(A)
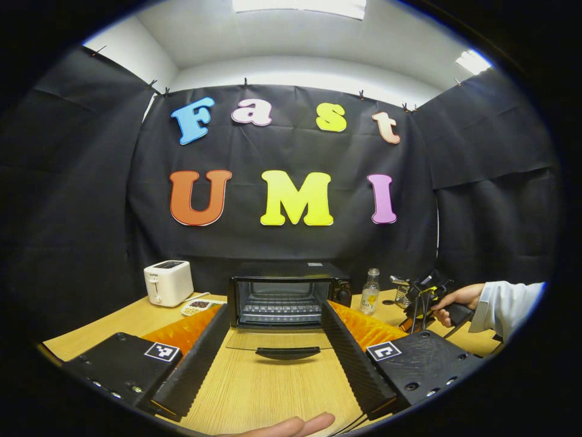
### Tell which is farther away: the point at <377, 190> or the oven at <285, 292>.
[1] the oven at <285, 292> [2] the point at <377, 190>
2

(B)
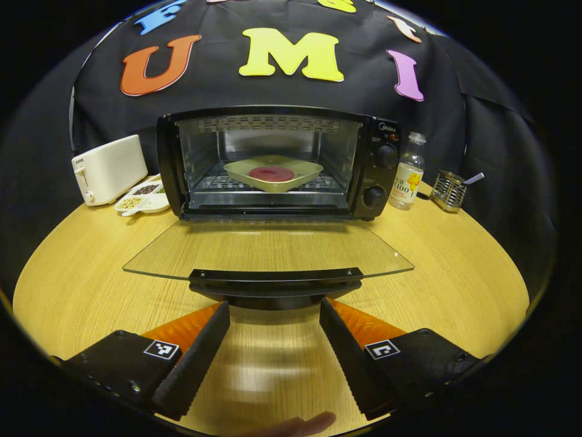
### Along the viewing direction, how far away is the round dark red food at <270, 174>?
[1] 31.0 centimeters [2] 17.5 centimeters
1

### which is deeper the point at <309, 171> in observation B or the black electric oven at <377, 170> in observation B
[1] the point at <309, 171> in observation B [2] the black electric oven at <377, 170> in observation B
1

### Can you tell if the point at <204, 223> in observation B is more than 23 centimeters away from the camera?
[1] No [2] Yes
2

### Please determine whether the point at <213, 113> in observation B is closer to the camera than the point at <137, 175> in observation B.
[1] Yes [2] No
1

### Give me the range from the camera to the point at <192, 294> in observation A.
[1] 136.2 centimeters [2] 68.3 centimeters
2

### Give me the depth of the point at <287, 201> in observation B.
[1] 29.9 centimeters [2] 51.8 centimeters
1

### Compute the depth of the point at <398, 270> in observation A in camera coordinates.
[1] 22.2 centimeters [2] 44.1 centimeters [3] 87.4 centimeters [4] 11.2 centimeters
3

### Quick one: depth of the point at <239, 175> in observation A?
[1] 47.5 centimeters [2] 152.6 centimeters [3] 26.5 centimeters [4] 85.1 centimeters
4

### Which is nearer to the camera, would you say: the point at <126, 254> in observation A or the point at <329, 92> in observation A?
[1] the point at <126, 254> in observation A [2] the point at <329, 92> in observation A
1

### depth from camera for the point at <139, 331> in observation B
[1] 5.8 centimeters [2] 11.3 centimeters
2

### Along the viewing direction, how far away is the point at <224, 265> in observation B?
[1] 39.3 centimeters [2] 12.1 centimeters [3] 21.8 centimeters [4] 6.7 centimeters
3

